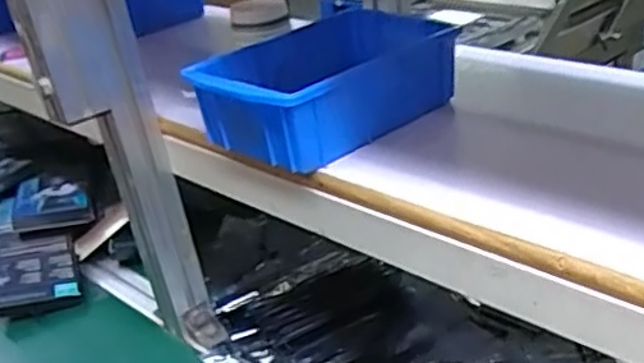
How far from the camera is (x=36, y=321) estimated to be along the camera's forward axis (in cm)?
82.7

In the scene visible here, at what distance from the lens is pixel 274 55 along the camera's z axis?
637mm

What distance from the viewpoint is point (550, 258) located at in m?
0.407

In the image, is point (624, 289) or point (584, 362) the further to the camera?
point (584, 362)

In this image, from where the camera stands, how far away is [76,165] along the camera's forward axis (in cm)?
104.9

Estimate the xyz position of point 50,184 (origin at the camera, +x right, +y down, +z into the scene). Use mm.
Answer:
(-357, 8, 1019)

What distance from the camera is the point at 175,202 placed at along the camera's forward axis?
2.395 feet

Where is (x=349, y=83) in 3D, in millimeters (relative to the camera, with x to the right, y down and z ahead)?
(21, -68, 539)

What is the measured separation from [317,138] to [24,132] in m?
0.725

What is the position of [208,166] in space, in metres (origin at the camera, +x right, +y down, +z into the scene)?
(-0.096, -0.011, 0.656)

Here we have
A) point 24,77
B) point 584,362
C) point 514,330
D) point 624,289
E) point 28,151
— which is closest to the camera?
point 624,289

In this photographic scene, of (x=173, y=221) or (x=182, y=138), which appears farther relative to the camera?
(x=173, y=221)

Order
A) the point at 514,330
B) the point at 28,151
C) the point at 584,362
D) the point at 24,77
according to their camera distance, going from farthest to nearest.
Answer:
1. the point at 28,151
2. the point at 24,77
3. the point at 514,330
4. the point at 584,362

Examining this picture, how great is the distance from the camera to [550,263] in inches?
16.04

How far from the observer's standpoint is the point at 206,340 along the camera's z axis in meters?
0.756

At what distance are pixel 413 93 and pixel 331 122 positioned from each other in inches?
3.38

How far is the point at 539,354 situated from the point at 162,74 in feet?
1.519

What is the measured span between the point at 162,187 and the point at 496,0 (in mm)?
1197

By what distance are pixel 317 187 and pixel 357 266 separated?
19.9cm

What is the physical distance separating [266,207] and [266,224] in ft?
0.936

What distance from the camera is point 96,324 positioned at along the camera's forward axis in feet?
2.686

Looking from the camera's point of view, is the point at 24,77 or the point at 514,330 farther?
the point at 24,77

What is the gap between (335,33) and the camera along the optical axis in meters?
0.652
